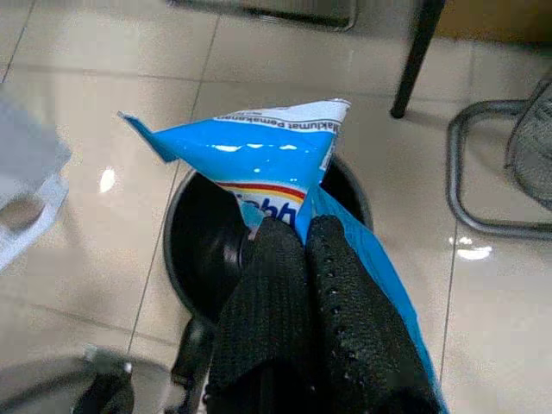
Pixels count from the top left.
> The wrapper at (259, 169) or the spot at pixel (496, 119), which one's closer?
The wrapper at (259, 169)
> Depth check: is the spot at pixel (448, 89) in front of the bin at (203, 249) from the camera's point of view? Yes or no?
No
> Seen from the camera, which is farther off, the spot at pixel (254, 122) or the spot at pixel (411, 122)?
The spot at pixel (411, 122)
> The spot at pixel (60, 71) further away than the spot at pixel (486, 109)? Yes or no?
Yes
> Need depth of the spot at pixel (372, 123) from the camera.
67.7 centimetres
